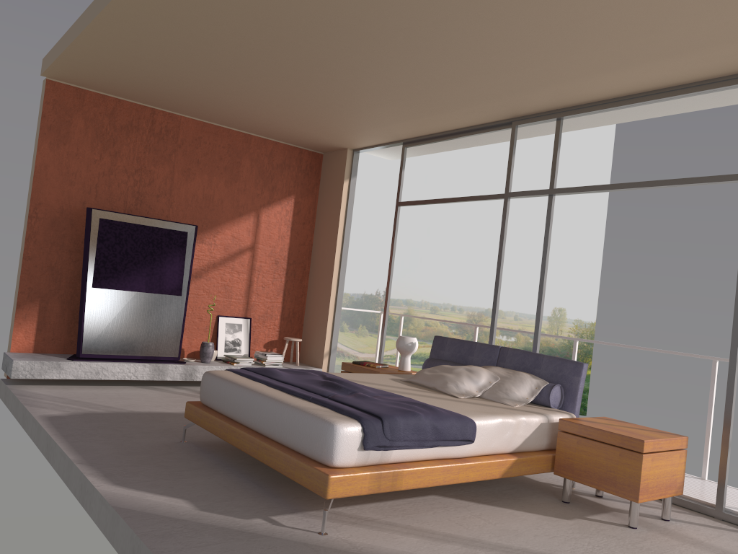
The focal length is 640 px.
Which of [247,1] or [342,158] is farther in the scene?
[342,158]

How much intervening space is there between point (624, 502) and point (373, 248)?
68.7 ft

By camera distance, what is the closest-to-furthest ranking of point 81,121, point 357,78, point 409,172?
point 357,78, point 81,121, point 409,172

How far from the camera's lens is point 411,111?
21.1 ft

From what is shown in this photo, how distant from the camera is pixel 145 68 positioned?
238 inches

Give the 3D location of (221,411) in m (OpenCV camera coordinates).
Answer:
(-1.04, 0.94, 4.49)

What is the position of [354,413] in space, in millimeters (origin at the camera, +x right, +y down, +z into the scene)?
(-84, 773, 3616)

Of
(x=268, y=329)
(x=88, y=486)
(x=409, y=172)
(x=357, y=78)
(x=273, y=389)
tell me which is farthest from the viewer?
(x=409, y=172)

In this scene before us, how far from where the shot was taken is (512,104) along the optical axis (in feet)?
19.2

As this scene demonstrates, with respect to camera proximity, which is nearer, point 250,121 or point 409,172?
point 250,121

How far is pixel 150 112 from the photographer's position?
7.36 meters

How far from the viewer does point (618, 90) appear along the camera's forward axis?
17.1 ft

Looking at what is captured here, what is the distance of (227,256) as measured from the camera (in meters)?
8.01

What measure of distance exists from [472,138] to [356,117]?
1.35 m

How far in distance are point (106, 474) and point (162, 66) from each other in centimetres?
375

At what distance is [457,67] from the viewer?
5120 mm

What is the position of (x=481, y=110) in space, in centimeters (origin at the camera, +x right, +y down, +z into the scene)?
(109, -160, 615)

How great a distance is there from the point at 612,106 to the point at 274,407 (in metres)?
3.79

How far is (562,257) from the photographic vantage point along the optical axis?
25008 mm

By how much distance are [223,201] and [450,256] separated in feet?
58.8

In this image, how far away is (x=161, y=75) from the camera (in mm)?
6191

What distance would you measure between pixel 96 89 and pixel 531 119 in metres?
4.63

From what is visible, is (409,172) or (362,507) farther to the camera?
(409,172)
